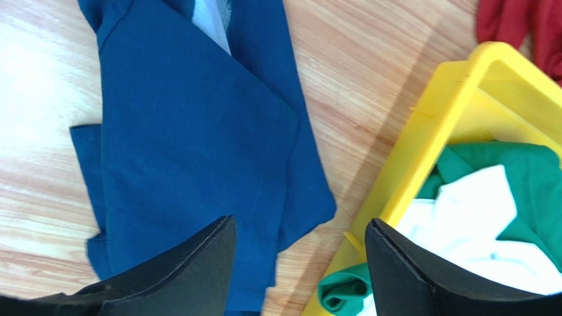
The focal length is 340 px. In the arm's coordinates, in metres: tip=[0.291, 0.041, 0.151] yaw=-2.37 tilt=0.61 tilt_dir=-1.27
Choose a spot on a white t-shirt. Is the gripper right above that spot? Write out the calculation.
White t-shirt: pixel (476, 199)
Going straight down, the gripper lands at: (251, 154)
Gap right in the image ≈ 0.186 m
Gap up in the image ≈ -0.047 m
Image right, in the arm's axes = (cos(yaw), sin(yaw)) = (cos(-2.37), sin(-2.37)) = (-0.717, -0.697)
Image up, in the arm's axes = (-sin(yaw), cos(yaw)) = (0.697, -0.717)
Move = gap right × image right + gap up × image up = 0.186 × (-0.717, -0.697) + (-0.047) × (0.697, -0.717) = (-0.166, -0.096) m
Target = tip + move = (0.291, 0.041) + (-0.166, -0.096) = (0.125, -0.055) m
Length of the move = √((-0.166)² + (-0.096)²) = 0.192 m
Lined up (within 0.02 m)? 0.192 ≥ 0.02, so no
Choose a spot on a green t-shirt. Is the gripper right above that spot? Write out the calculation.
Green t-shirt: pixel (538, 184)
Going straight down, the gripper lands at: (251, 154)
Gap right in the image ≈ 0.252 m
Gap up in the image ≈ -0.040 m
Image right, in the arm's axes = (cos(yaw), sin(yaw)) = (cos(-2.37), sin(-2.37)) = (-0.717, -0.697)
Image up, in the arm's axes = (-sin(yaw), cos(yaw)) = (0.697, -0.717)
Move = gap right × image right + gap up × image up = 0.252 × (-0.717, -0.697) + (-0.040) × (0.697, -0.717) = (-0.209, -0.147) m
Target = tip + move = (0.291, 0.041) + (-0.209, -0.147) = (0.082, -0.106) m
Length of the move = √((-0.209)² + (-0.147)²) = 0.256 m
Lined up (within 0.02 m)? 0.256 ≥ 0.02, so no
